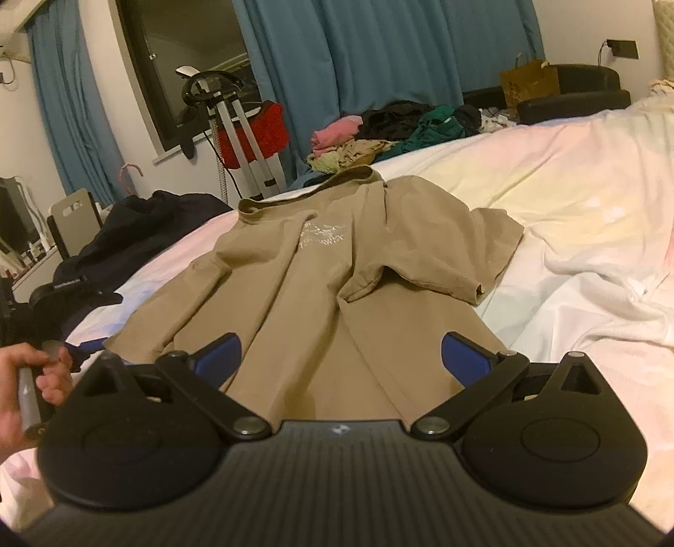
- Does the camera see the dark garment @ 127,236 at a greater distance than the surface at 325,328? Answer in JSON.
- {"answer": true}
- Checking: how far is the tan T-shirt @ 333,269 from my camera right now, in mm? Answer in JSON.
- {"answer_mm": 314}
- distance from camera to the surface at 389,72, in mm? Answer in JSON.
- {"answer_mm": 1337}
- Does the white bedsheet @ 590,236 lie beyond 120 millimeters of the camera? Answer in JSON.
- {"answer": true}
- How far away does the paper bag @ 529,82 sit from the point where this was shot, in mm? Answer in JSON.
- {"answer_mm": 1105}
- Identify the one closer to the camera: the surface at 341,83 or the surface at 127,197. Answer in JSON.
- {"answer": "surface at 127,197"}
